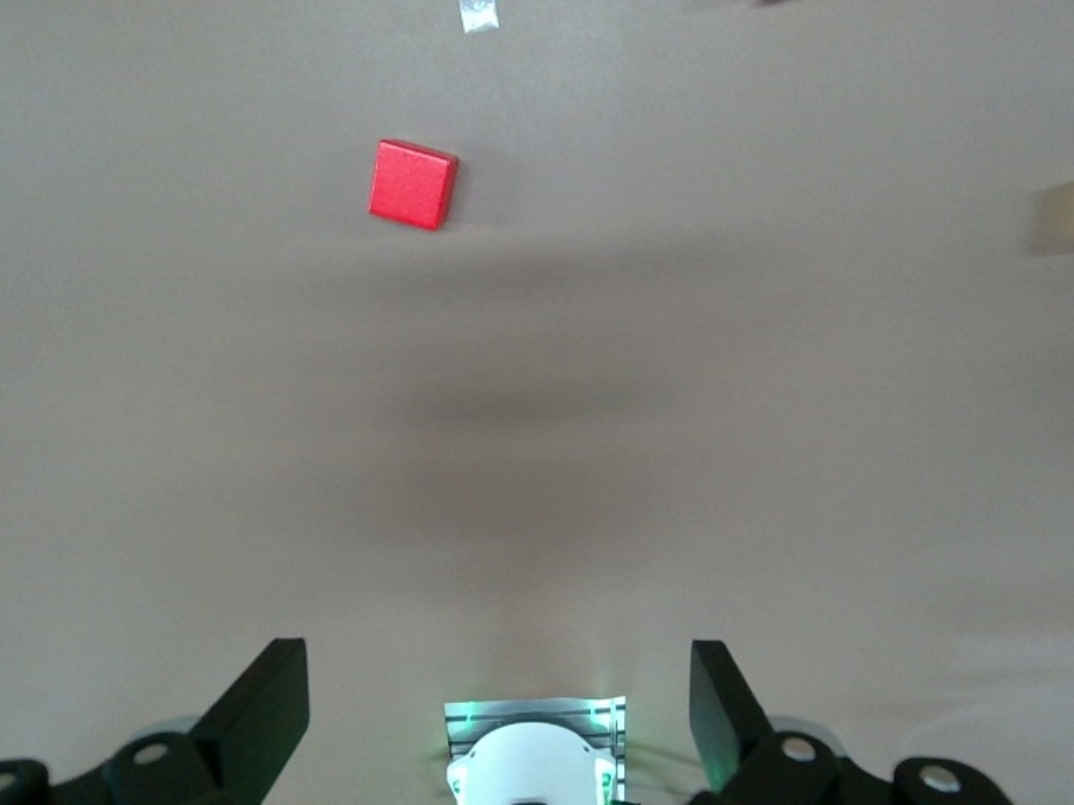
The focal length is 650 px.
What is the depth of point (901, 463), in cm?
58.4
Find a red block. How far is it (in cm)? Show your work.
Position in the image: (411, 188)
Endpoints: (373, 174), (451, 194)
Apparent size = sqrt((451 - 373)^2 + (194 - 174)^2) = 81 px
Physical size: about 5.3 cm
Depth = focal length * physical size / apparent size = 650 * 5.3 / 81 = 42.5 cm
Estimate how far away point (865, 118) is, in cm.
46.9
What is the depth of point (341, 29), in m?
0.440
